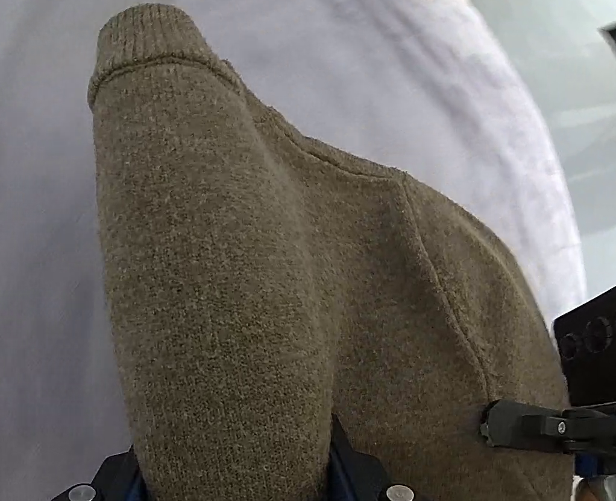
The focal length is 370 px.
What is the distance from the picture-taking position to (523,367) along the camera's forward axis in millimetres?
185

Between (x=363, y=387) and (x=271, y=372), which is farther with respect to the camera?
(x=363, y=387)

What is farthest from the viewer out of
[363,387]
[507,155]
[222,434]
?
[507,155]

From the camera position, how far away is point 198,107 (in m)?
0.098

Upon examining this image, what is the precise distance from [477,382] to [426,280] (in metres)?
0.056

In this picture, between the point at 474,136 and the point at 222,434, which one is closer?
the point at 222,434

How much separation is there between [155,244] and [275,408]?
0.048 meters

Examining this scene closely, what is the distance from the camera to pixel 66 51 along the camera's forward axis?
18.6 centimetres

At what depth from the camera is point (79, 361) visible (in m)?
0.149

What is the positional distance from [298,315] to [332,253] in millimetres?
75

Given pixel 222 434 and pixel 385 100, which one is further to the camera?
pixel 385 100

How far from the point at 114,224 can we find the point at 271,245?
0.135ft

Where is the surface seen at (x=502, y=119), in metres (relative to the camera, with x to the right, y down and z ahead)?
(0.296, -0.207, 0.481)

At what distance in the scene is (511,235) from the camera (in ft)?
1.365

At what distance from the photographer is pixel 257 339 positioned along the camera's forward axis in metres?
0.083

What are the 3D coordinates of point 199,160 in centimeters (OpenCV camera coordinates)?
(-2.7, -2.4, 9.2)

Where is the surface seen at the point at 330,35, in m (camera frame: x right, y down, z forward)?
(0.032, -0.223, 0.337)

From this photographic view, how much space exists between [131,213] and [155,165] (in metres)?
0.014

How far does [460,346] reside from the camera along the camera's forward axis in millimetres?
166

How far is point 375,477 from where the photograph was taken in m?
0.079

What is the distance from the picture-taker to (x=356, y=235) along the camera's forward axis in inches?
6.89

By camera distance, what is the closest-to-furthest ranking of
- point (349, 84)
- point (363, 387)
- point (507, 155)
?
1. point (363, 387)
2. point (349, 84)
3. point (507, 155)
